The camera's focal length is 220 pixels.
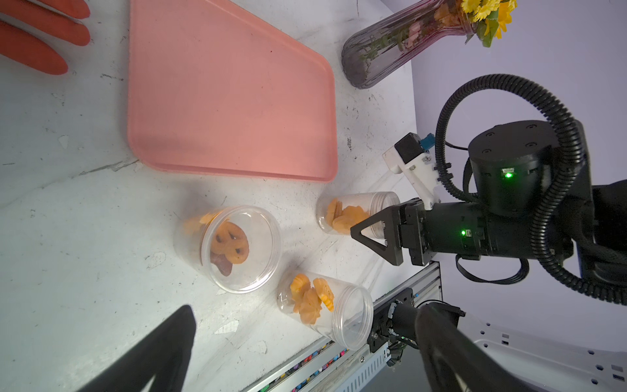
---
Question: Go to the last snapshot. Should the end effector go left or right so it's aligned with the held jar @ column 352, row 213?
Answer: Going by the photo, right.

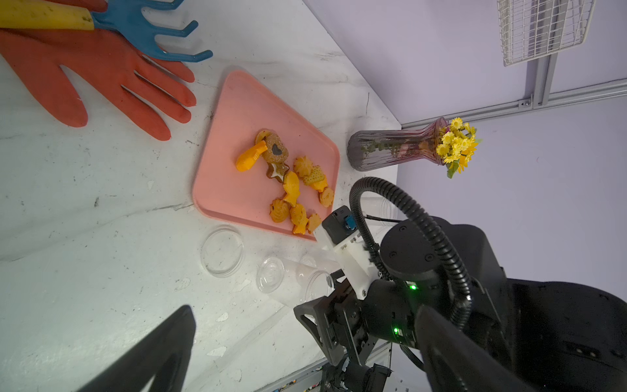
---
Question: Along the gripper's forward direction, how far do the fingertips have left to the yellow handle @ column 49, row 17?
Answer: That'd be 17.6 cm.

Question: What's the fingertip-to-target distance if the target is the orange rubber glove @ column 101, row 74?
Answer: 29.6 cm, roughly.

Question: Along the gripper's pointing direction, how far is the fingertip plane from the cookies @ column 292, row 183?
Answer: That'd be 31.5 cm.

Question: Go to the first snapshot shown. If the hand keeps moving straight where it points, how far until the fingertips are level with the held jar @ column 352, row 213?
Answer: 23.4 cm or so.

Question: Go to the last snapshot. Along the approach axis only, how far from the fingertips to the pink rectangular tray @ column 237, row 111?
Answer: That'd be 30.4 cm.

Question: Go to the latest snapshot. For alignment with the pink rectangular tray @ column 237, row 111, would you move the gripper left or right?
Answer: left

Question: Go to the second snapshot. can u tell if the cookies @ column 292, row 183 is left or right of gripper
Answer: Left, that's it.

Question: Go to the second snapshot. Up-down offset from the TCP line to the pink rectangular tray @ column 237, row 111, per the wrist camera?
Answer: About 3.8 cm up.

